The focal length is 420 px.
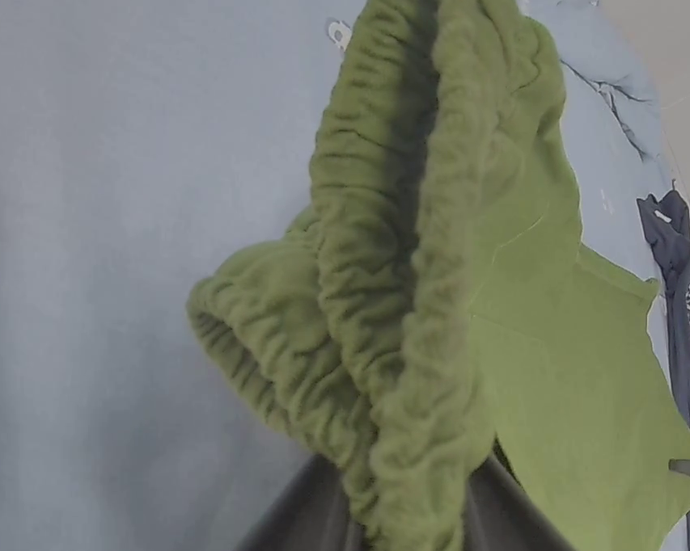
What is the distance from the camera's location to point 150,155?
0.134 meters

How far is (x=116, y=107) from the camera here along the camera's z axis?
0.128m

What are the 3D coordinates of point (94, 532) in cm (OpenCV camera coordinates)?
(-7.0, 7.2, 9.9)

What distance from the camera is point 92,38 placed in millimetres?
125

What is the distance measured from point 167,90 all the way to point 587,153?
0.502 metres

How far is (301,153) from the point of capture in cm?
17.5

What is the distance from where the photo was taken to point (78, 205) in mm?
117

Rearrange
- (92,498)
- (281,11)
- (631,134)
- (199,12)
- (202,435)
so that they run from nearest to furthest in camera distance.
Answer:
1. (92,498)
2. (202,435)
3. (199,12)
4. (281,11)
5. (631,134)

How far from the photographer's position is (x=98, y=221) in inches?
4.71

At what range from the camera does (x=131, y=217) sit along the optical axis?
0.415ft

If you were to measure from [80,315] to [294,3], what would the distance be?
18.1 centimetres

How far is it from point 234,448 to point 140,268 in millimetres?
63

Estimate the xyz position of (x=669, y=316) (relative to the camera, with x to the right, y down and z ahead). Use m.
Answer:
(0.492, 0.079, 0.530)

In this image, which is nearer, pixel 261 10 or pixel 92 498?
pixel 92 498

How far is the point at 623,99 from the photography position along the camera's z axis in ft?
2.255

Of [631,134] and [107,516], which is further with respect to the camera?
[631,134]

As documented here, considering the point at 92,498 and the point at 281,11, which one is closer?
the point at 92,498

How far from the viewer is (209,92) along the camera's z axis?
153 mm

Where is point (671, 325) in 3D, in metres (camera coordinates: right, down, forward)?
(0.488, 0.091, 0.520)

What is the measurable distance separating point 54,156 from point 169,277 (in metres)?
0.052

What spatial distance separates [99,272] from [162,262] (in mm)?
20

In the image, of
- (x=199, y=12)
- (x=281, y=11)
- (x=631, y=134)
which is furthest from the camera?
(x=631, y=134)

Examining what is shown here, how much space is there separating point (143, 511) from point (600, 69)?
0.811 m
